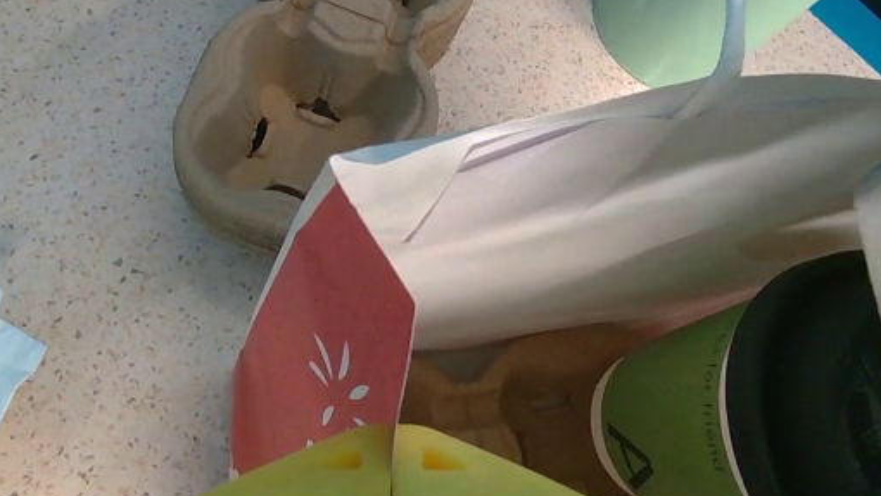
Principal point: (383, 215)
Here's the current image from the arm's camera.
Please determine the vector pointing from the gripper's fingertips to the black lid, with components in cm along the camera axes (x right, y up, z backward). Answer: 10.1, -2.4, -5.6
